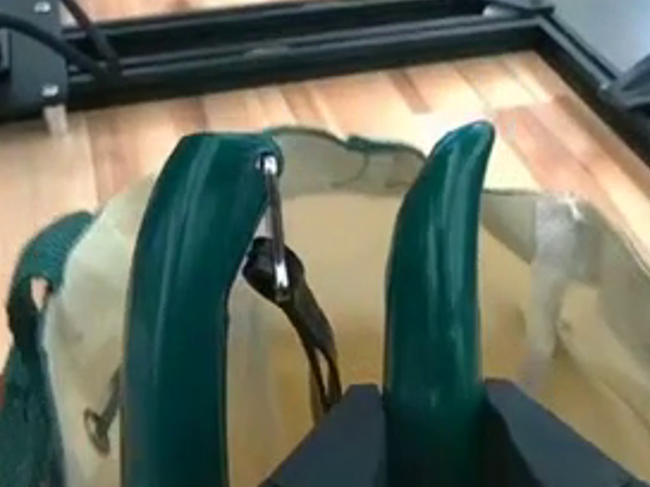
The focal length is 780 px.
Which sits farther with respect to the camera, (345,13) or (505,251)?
(345,13)

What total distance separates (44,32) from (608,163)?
322 millimetres

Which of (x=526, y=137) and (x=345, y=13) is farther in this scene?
(x=345, y=13)

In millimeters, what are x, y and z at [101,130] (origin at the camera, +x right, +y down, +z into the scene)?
(-126, -64, 448)

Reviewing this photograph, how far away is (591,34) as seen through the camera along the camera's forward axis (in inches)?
94.65

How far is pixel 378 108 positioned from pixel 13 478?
1.138 feet

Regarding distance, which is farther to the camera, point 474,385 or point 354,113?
point 354,113

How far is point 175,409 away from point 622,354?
0.099 meters

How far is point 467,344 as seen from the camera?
0.096 metres

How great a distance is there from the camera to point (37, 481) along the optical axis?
0.541 feet

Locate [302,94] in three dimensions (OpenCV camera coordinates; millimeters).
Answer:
(-13, -91, 481)

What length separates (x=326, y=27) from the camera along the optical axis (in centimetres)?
53.1

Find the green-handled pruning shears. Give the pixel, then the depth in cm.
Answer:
(194,340), 10.5 cm

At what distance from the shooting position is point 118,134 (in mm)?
444

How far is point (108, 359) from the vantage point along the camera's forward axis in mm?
140

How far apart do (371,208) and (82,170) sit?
0.270 metres

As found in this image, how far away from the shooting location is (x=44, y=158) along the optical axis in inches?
16.81

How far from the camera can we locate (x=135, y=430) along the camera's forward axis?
0.341 feet
